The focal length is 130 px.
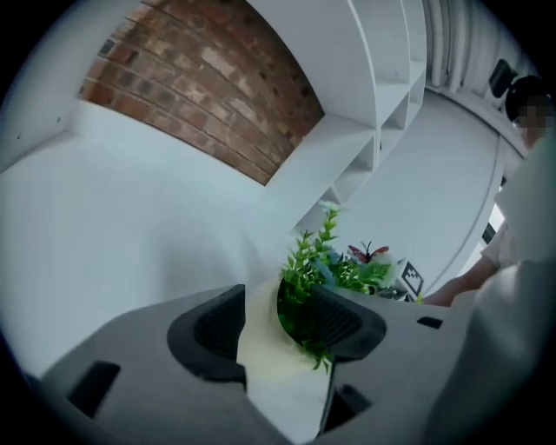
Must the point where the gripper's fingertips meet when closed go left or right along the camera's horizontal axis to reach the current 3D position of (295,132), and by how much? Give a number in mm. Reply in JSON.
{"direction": "right", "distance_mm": 69}

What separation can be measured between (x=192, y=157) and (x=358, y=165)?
0.726m

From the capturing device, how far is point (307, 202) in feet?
1.427

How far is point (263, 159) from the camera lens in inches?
21.68

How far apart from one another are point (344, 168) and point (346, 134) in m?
0.143

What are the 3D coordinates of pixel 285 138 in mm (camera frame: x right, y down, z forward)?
(28, -372, 531)

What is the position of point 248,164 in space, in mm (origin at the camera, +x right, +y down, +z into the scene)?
(-132, -241, 524)

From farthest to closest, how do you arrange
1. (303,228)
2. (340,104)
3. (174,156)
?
1. (303,228)
2. (340,104)
3. (174,156)

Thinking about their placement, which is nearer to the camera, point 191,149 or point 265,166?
point 191,149

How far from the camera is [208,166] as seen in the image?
14.10 inches

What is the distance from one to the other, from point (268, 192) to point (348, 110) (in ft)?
1.439

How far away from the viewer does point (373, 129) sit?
33.2 centimetres

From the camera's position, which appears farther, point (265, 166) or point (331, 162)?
point (265, 166)

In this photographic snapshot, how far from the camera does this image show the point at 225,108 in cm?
32.7

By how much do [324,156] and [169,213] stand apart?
1.567 feet

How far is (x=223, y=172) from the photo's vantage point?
0.403 m

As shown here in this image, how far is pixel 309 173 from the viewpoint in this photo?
44.9 centimetres

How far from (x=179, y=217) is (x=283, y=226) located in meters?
0.330

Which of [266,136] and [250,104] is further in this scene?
[266,136]

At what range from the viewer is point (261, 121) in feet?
1.384

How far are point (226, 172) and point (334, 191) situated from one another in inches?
15.22

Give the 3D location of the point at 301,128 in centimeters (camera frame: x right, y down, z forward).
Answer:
(10.2, -43.4, 53.1)

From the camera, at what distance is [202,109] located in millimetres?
292

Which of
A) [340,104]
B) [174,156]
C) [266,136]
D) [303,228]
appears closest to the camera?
[174,156]

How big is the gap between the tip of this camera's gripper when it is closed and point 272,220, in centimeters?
40.0

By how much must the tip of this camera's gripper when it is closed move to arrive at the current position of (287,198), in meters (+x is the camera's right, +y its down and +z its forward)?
(0.022, -0.138, 0.374)
